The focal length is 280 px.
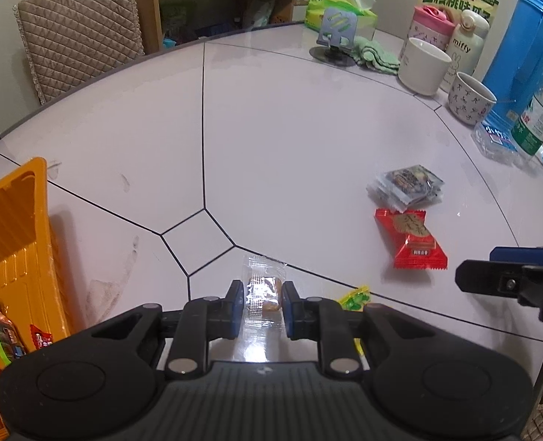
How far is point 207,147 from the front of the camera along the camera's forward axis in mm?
276

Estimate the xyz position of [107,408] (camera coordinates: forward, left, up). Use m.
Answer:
(0.040, 0.034, -0.039)

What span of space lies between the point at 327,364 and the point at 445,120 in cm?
46.1

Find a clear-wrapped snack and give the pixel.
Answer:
(263, 290)

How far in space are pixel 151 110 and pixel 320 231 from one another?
0.26 metres

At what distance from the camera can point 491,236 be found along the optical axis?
252 millimetres

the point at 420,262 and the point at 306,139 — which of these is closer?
the point at 420,262

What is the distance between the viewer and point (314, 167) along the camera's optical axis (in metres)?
0.28

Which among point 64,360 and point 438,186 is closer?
point 64,360

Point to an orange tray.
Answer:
[12,222]

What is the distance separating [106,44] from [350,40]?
844mm

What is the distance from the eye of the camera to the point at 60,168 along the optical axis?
9.67 inches

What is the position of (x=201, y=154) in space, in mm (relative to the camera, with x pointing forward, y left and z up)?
(270, 71, 67)

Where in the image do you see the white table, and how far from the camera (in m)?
(290, 141), 0.293 m

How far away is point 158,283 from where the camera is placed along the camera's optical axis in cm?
19.5

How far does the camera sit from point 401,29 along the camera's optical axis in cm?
88.1

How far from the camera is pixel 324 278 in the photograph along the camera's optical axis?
0.21 metres

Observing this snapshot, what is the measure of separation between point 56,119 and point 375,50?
1.774 ft

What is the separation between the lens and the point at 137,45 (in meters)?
0.78

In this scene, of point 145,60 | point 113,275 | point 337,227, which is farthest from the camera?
point 145,60
